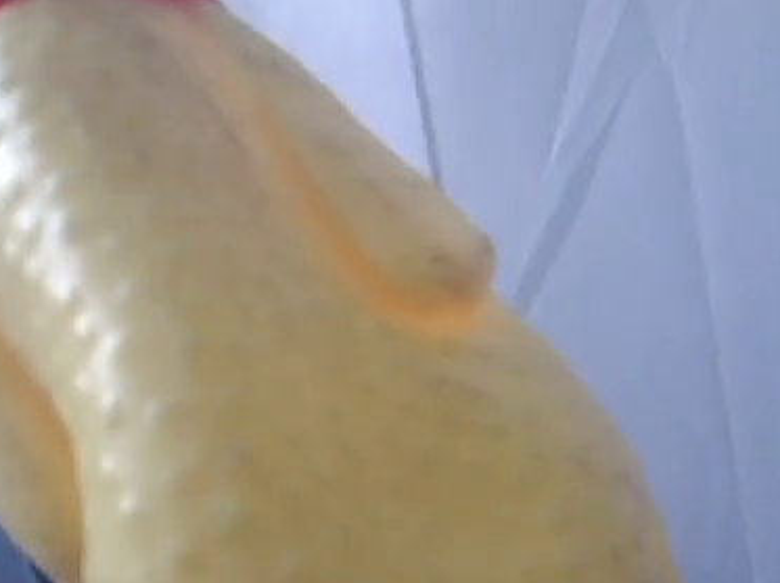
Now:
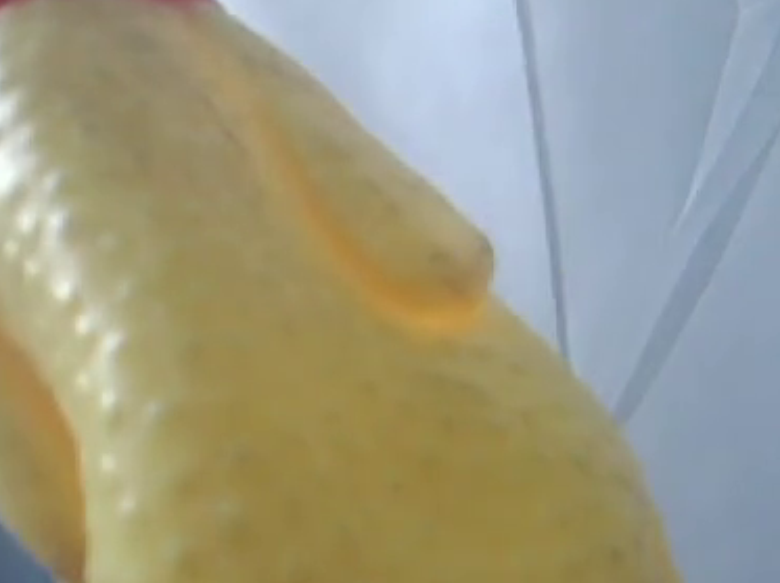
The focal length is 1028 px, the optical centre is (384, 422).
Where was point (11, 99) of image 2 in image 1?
moved
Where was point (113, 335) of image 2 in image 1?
moved
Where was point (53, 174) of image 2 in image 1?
moved
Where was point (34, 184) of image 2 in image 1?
moved
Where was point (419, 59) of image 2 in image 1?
[307, 18]
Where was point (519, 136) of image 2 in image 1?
[400, 94]
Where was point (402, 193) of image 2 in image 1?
moved
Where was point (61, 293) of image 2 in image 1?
moved
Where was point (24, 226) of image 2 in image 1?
moved
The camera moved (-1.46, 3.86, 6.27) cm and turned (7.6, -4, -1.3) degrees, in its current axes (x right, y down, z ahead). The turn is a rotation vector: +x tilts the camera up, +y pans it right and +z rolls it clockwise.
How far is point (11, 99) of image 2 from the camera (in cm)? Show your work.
In image 1: it moved, so can't triangulate
Estimated depth ≈ 10.2 cm
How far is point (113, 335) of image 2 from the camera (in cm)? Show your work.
In image 1: it moved, so can't triangulate
Estimated depth ≈ 9.4 cm
